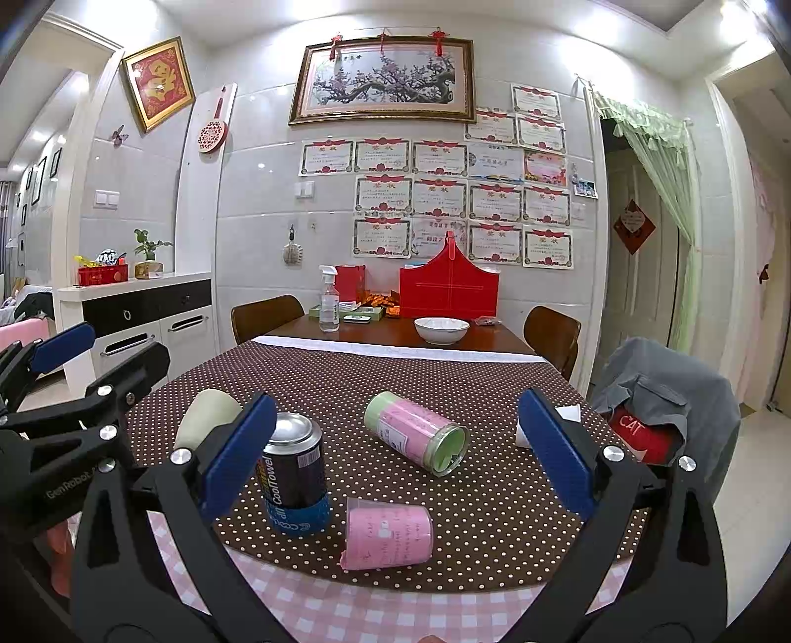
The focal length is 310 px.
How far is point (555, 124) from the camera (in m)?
1.28
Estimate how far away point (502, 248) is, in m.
1.42
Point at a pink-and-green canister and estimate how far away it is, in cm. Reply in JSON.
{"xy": [418, 433], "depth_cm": 33.6}
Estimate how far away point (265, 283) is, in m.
1.54
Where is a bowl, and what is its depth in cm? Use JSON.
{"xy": [441, 330], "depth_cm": 87.7}
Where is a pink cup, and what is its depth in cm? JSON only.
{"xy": [388, 534], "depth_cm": 18.5}
